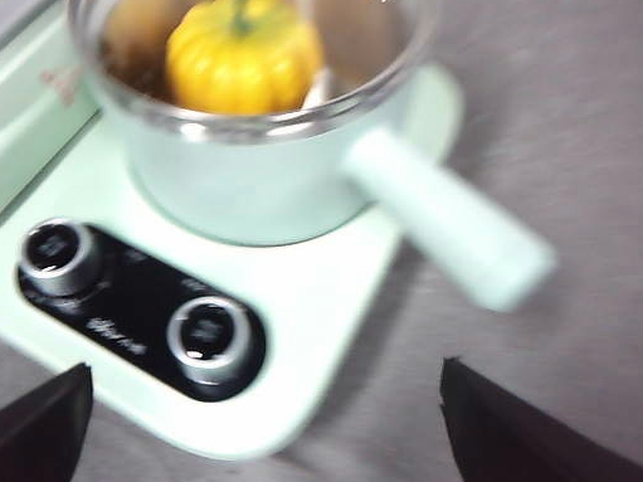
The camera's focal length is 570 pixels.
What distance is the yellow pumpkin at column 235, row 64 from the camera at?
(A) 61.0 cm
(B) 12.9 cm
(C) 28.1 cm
C
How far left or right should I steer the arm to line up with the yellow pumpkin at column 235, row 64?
Left: 1.5 cm
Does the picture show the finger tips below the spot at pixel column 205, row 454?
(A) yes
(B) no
B
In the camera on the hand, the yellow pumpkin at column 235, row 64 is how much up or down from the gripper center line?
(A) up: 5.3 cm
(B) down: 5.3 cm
A
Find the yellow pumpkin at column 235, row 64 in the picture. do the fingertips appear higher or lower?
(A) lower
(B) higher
A
